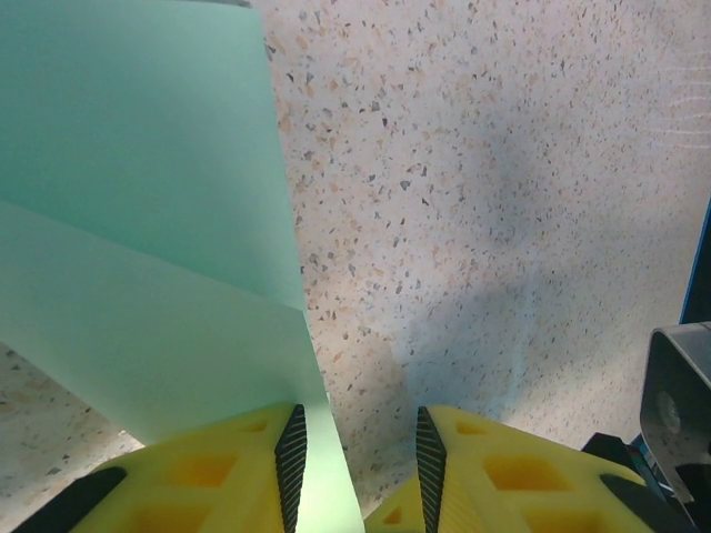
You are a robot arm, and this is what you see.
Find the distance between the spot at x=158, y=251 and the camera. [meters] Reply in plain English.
The distance from the camera to the spot at x=158, y=251 is 0.088 m.
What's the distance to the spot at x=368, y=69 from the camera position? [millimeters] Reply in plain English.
From the lens, the spot at x=368, y=69 is about 119 mm away.
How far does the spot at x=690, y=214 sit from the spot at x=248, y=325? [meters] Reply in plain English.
A string stretched from the spot at x=248, y=325 to the spot at x=690, y=214 would measure 0.485 m.
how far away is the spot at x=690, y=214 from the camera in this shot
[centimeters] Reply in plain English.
From the viewpoint of this photo, the spot at x=690, y=214 is 42.0 cm away.
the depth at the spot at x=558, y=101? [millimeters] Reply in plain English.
Relative to the camera, the spot at x=558, y=101 sits at a depth of 195 mm.
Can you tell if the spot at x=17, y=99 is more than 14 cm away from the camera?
No
